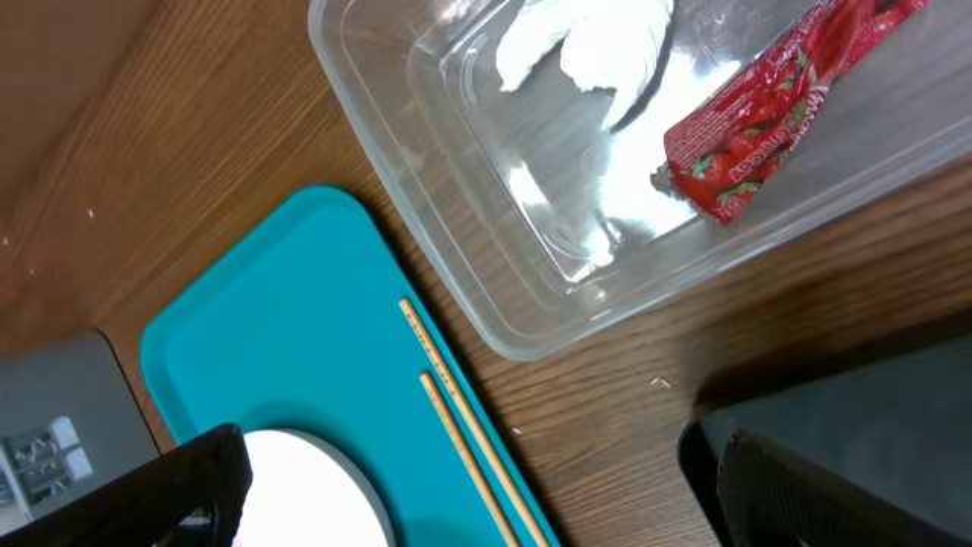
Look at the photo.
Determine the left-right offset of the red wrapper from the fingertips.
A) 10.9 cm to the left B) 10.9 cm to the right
B) 10.9 cm to the right
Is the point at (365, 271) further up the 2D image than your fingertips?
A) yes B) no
A) yes
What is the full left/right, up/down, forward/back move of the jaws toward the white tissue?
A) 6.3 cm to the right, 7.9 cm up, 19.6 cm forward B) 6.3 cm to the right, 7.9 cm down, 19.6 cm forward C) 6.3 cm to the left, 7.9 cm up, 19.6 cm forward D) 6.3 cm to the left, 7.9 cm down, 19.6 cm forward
A) 6.3 cm to the right, 7.9 cm up, 19.6 cm forward
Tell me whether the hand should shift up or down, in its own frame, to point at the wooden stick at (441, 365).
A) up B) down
B) down
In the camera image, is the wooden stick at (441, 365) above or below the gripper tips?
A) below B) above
B) above
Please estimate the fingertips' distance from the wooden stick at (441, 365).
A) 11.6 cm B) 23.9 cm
B) 23.9 cm
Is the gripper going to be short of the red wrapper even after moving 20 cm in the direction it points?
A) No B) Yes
A) No
